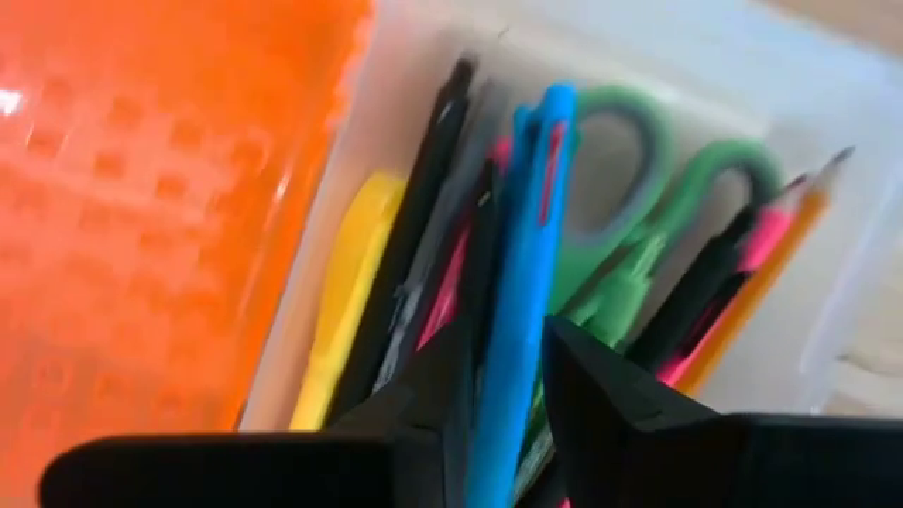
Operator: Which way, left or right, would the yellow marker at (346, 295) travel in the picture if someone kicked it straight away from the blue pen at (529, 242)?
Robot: Left
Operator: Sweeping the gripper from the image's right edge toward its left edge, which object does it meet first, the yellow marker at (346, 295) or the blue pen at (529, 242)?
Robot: The blue pen
